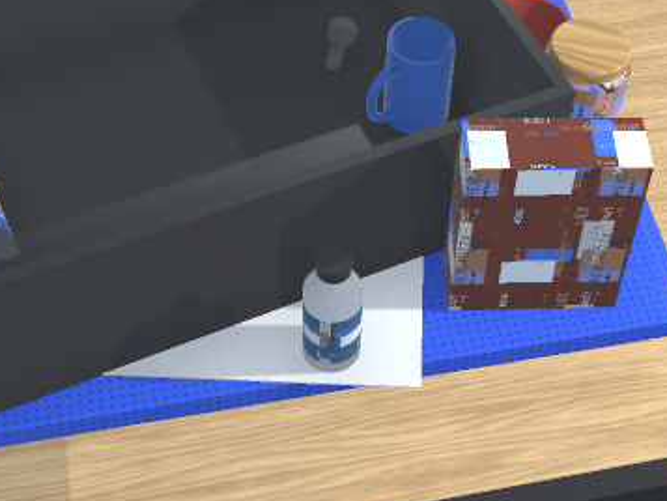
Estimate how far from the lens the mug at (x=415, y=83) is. approximately 1.46 metres
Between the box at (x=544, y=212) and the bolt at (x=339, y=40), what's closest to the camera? the box
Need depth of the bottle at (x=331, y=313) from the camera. approximately 1.27 metres
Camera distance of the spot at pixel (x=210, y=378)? approximately 1.34 metres
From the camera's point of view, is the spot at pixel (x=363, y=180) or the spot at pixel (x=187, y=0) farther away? the spot at pixel (x=187, y=0)
